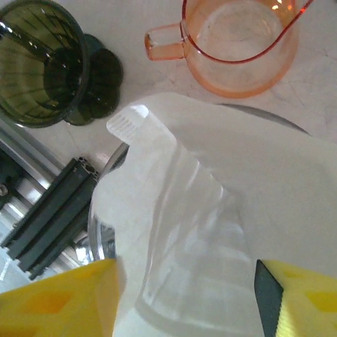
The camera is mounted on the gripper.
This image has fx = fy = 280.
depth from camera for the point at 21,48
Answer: 26.2 centimeters
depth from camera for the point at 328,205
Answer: 9.9 centimeters
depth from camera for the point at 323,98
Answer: 25.1 centimeters
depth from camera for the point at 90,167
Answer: 31.3 centimeters
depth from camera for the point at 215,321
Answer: 11.7 centimeters
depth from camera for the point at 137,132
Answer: 9.3 centimeters
